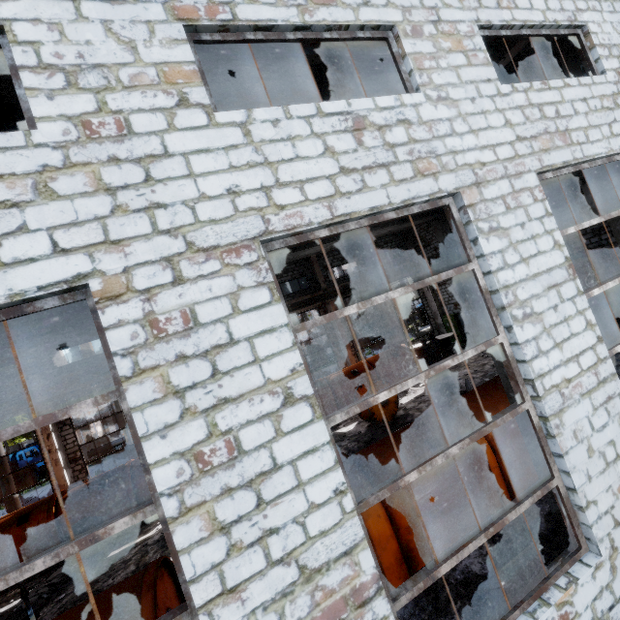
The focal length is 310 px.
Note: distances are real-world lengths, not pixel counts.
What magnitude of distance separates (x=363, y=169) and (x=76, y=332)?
20.5 m

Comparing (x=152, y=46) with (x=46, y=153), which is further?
(x=152, y=46)

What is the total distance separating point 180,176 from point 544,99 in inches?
234

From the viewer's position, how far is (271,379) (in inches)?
122

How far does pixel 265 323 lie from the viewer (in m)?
3.17

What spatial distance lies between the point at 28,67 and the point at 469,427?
932 cm

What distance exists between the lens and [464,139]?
442 centimetres

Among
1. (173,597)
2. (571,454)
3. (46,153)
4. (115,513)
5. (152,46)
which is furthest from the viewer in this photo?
(115,513)

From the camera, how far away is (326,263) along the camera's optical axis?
2373cm

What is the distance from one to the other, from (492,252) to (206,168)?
3787mm

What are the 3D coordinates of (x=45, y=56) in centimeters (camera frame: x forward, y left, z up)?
(292, 250, 239)

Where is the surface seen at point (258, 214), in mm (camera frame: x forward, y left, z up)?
(3318, 555, 1021)

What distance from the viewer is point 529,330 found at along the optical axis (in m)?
4.24

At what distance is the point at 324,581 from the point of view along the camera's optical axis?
296 cm

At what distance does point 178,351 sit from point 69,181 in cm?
183

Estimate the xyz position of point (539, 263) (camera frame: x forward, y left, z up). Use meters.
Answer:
(4.49, -3.32, 0.67)

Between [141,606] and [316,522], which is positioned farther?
[141,606]

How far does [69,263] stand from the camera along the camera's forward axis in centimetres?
272

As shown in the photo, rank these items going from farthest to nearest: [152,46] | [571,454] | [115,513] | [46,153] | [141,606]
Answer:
[115,513] → [141,606] → [571,454] → [152,46] → [46,153]

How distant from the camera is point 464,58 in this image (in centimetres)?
468

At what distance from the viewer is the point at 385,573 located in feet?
19.1

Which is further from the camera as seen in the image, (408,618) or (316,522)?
(408,618)

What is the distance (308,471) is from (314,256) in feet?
67.7
